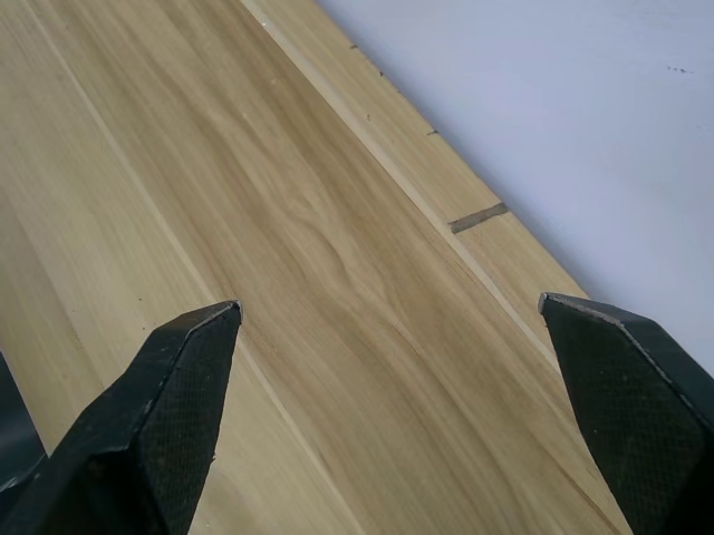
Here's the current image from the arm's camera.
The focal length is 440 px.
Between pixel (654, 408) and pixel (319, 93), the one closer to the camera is pixel (654, 408).
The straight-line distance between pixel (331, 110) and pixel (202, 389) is 271 millimetres.
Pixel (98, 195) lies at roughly 270 millimetres from the camera.
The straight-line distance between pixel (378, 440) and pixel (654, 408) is 186 millimetres.
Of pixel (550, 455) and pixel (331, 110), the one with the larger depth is pixel (331, 110).
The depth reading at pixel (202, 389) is 79 millimetres.
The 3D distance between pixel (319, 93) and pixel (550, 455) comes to 281 millimetres.
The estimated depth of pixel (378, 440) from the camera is 233 millimetres.
